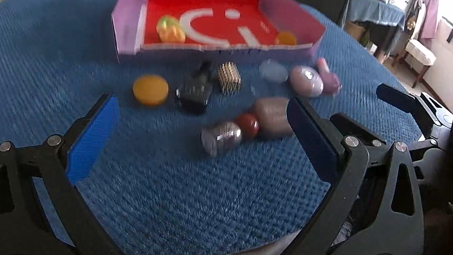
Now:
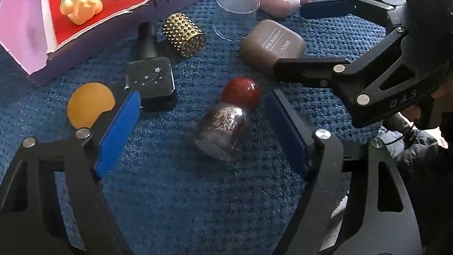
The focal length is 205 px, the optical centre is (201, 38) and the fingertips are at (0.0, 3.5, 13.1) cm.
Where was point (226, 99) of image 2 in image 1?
[234, 121]
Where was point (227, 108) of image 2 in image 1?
[231, 125]
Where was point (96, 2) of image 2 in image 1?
[182, 35]
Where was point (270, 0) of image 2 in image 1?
[298, 80]
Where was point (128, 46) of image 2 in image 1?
[191, 69]
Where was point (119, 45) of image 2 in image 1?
[185, 66]
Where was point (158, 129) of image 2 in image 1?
[184, 121]
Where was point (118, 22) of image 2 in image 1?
[190, 53]
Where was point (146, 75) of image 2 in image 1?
[195, 88]
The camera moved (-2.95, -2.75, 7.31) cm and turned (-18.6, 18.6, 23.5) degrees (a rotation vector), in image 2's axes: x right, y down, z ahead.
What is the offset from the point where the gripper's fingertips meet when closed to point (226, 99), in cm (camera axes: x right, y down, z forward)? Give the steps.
Match in image 1: (234, 121)
Lens distortion: small
Corrected for the turn = (234, 121) rotated by (18.6, -18.6, -23.5) degrees = (183, 46)
Parallax in y = 46 − 99 = -53 px
Pixels from centre = 46 − 38 = 8 px
Depth = (focal length × move down − pixels from centre × move ahead) ÷ parallax = (205 × (-2.75) − 8 × 7.31) ÷ (-53) = (-563.75 − 58.48) ÷ (-53) = -622.23 ÷ (-53) = 11.7 cm
Right of the camera = (x − centre x) × depth ÷ focal length = (226 − 201) × 11.7 ÷ 205 = 1.4 cm
Down from the camera = (y − centre y) × depth ÷ focal length = (99 − 38) × 11.7 ÷ 205 = 3.5 cm
From the fingertips = (right, down, depth) − fingertips = (1.4, 3.5, 11.7) − (0.0, 3.5, 13.1) = (1.4, 0.0, -1.4) cm
Between the fingers? yes
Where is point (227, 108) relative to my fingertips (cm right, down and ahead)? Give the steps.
Match in image 1: (231, 125)
Lens distortion: small
Corrected for the turn = (231, 125) rotated by (18.6, -18.6, -23.5) degrees = (182, 50)
Parallax in y = 50 − 108 = -58 px
Pixels from centre = 50 − 38 = 12 px
Depth = (focal length × move down − pixels from centre × move ahead) ÷ parallax = (205 × (-2.75) − 12 × 7.31) ÷ (-58) = (-563.75 − 87.72) ÷ (-58) = -651.47 ÷ (-58) = 11.2 cm
Right of the camera ≈ 1.5 cm
Down from the camera ≈ 4.0 cm
From the fingertips = (right, down, depth) − fingertips = (1.5, 4.0, 11.2) − (0.0, 3.5, 13.1) = (1.5, 0.5, -1.9) cm
Between the fingers? yes
